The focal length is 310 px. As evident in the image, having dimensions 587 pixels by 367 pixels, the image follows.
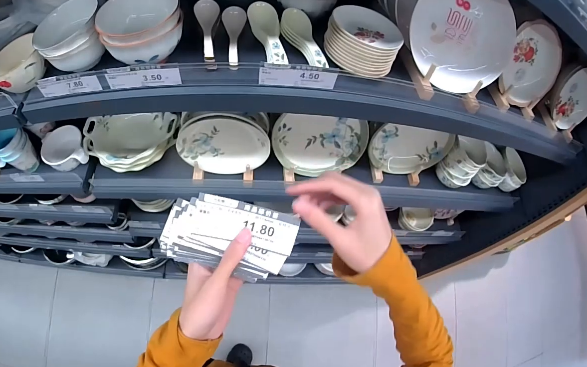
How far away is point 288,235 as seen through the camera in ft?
0.96

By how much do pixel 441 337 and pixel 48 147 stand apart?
85.2 centimetres

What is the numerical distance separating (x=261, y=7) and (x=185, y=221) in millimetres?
338

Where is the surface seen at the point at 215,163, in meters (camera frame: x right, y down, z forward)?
(-0.159, -0.042, 0.619)

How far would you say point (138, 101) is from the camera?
0.56 meters

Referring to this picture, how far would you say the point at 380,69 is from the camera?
1.300ft

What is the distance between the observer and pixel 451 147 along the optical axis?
0.65 meters

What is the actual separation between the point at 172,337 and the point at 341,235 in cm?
19.6

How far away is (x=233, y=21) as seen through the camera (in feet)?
1.38

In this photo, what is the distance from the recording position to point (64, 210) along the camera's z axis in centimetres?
69.2

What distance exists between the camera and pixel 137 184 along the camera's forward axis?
60.7 cm

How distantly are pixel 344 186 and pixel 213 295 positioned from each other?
0.525 ft

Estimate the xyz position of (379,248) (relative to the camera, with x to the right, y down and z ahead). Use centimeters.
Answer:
(8.7, 6.0, 28.7)

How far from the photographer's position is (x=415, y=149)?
69.3 cm

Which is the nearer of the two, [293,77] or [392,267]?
[392,267]

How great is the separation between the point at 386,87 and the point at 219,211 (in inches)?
11.99

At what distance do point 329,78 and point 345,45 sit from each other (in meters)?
0.05

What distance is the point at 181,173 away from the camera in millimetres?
612

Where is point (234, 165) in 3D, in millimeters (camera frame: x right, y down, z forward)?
(-120, -37, 615)
